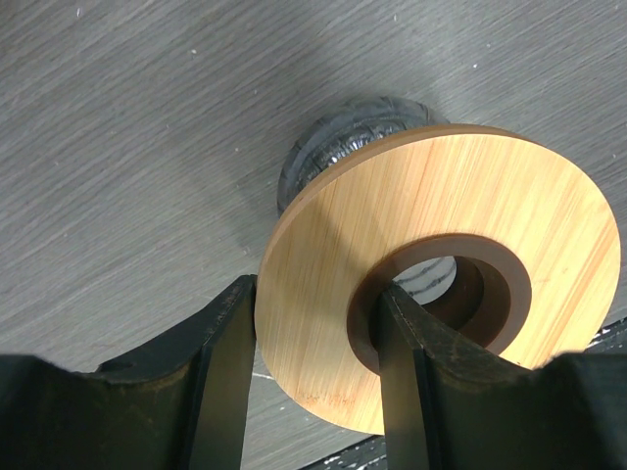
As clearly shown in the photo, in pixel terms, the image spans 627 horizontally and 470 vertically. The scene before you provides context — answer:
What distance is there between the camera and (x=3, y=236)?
9.55 inches

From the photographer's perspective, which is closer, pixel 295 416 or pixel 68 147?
pixel 68 147

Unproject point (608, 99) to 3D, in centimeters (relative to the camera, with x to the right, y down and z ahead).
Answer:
(17.1, -7.8, 24.0)

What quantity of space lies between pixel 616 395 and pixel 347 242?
8.9 centimetres

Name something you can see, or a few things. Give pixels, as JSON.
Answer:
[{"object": "wooden ring", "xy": [453, 196]}]

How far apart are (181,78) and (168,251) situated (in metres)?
0.100

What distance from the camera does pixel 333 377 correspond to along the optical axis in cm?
14.6

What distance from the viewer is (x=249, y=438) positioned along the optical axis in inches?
13.00

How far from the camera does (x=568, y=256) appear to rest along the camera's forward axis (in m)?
0.129

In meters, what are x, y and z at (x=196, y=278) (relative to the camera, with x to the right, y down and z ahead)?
(-0.073, 0.027, 0.266)

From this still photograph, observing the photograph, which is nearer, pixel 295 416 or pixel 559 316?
pixel 559 316

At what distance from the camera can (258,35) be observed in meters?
0.211

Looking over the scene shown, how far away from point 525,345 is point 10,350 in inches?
11.93

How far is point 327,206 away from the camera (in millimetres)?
115

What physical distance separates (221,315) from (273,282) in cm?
2.5

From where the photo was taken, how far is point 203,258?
0.854 feet

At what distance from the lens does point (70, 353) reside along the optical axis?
28.1cm

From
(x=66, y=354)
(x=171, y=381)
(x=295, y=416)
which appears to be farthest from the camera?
(x=295, y=416)
